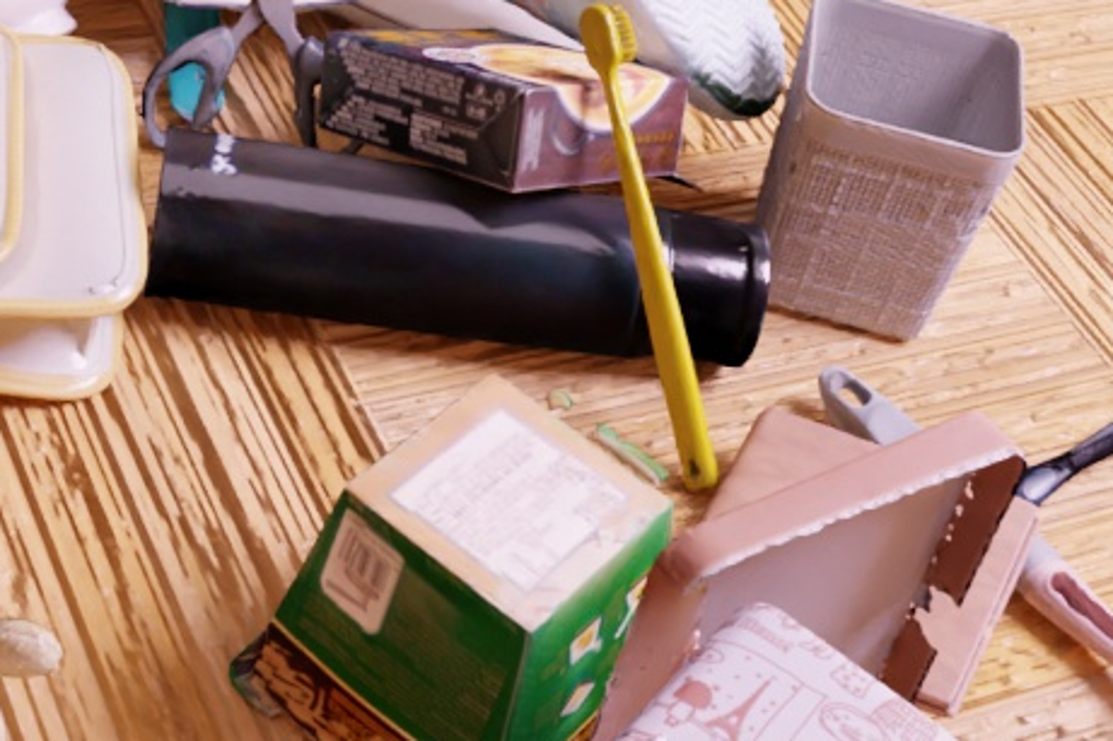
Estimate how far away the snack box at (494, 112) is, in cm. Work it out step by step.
Edge pixels: (306, 75), (682, 146)
Real size parallel to the image plane ≈ 15.7 cm
Apparent size = √((682 - 306)² + (146 - 75)²) = 383 px
Focal length ≈ 2220 px
Depth = focal length · real size / apparent size = 2220 · 15.7 / 383 = 91.0 cm
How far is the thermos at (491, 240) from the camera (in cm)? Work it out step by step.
Edge pixels: (154, 209), (769, 300)
Real size parallel to the image plane ≈ 25.0 cm
Apparent size = √((769 - 154)² + (300 - 209)²) = 622 px
Depth = focal length · real size / apparent size = 2220 · 25.0 / 622 = 89.2 cm
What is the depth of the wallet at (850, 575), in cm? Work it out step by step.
Edge pixels: (716, 491), (1016, 582)
Real size parallel to the image plane ≈ 11.5 cm
Apparent size = √((1016 - 716)² + (582 - 491)²) = 313 px
Depth = focal length · real size / apparent size = 2220 · 11.5 / 313 = 81.6 cm
